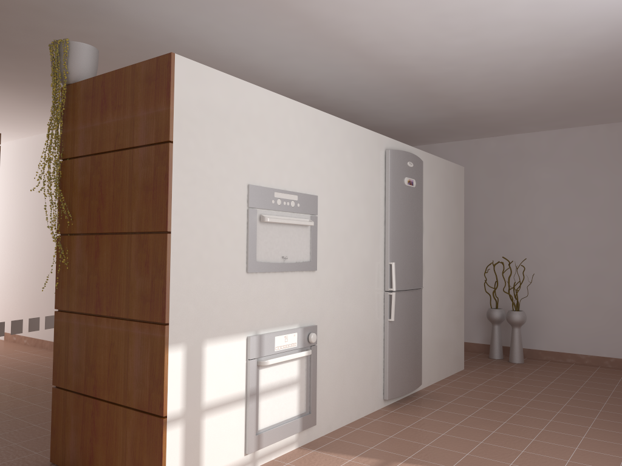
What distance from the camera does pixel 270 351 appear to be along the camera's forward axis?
9.41 feet

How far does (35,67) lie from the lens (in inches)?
160

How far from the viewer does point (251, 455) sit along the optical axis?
277 centimetres

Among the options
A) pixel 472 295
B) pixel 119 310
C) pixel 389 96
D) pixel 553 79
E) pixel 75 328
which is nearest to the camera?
pixel 119 310

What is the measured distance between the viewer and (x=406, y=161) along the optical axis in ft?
13.6

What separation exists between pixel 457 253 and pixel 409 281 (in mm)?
1216

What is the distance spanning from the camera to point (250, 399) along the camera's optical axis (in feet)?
8.98

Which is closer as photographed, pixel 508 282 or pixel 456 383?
pixel 456 383

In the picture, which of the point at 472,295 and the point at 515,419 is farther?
the point at 472,295

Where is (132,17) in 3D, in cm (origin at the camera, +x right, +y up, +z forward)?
(-105, 127, 318)

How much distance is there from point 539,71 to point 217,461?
348cm

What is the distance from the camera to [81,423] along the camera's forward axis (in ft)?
8.77

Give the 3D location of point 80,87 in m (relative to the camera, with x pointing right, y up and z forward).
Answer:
(-1.20, 0.76, 2.80)

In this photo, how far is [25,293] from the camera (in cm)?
643

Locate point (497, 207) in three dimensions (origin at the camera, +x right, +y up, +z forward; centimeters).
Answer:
(214, 29, 619)

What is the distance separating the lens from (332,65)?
3955mm

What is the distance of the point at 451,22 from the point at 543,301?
147 inches

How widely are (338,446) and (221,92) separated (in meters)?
2.07

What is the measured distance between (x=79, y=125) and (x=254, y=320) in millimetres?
1351

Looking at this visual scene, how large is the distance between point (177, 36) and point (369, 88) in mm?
1691

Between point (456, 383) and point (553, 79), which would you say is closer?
point (553, 79)

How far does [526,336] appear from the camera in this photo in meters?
5.95

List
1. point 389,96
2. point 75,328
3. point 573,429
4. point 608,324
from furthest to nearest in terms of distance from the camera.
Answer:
1. point 608,324
2. point 389,96
3. point 573,429
4. point 75,328
